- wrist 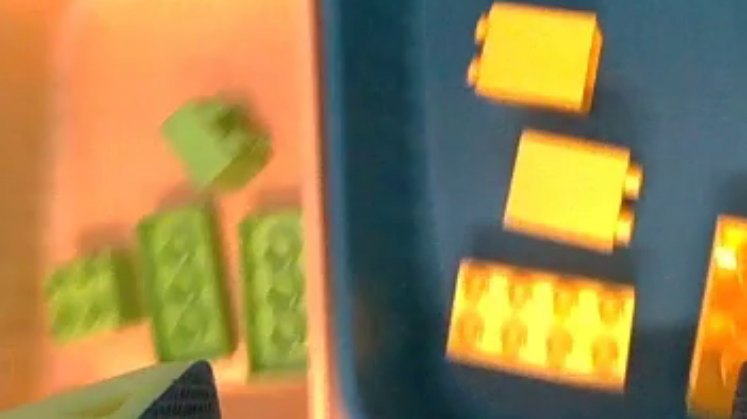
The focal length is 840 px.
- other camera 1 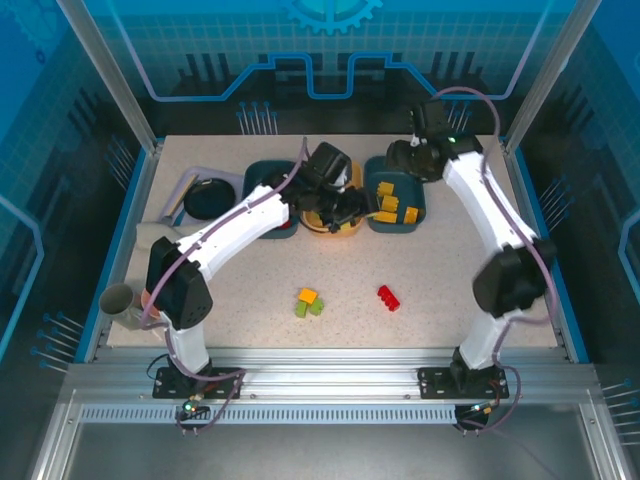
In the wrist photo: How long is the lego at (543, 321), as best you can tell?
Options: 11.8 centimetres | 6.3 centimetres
6.3 centimetres
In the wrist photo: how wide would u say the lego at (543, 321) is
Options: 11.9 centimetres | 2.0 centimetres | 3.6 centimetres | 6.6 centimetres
3.6 centimetres
